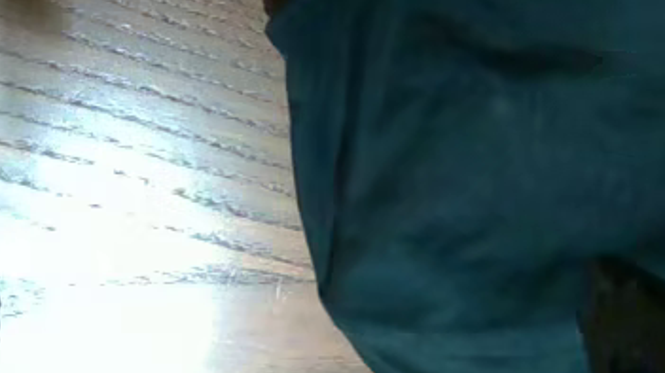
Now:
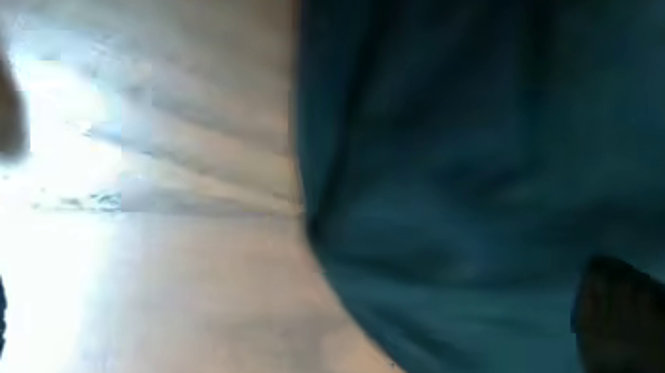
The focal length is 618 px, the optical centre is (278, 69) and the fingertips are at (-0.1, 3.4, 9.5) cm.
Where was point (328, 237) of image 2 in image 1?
[333, 296]
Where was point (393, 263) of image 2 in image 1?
[387, 315]
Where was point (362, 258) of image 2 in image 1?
[362, 312]
